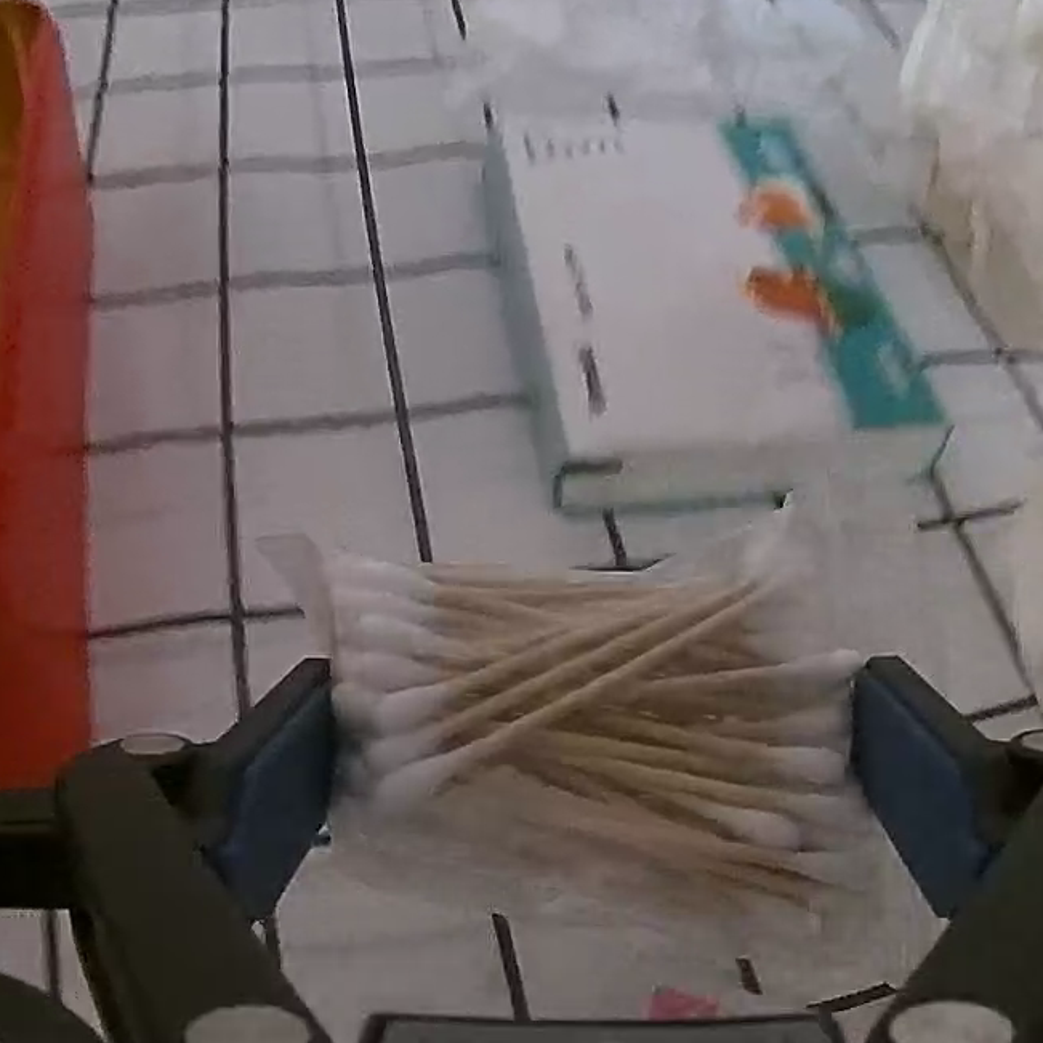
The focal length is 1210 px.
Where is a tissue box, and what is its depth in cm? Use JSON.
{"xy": [707, 345], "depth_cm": 26.0}
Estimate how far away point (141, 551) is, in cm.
23.1
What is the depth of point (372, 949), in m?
0.183
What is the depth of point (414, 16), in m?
0.383
